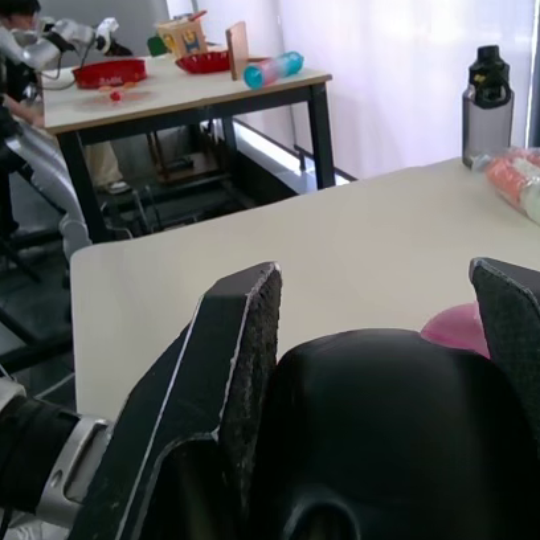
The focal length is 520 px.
What is the maximum extent of the bottle at 489,97 (inches)?
7.3 inches.
the bottle at 489,97, width
Give it in inches.
3.3 inches.
how far away is the bottle at 489,97 from the camera in this shot
Give it in inches.
34.9 inches.
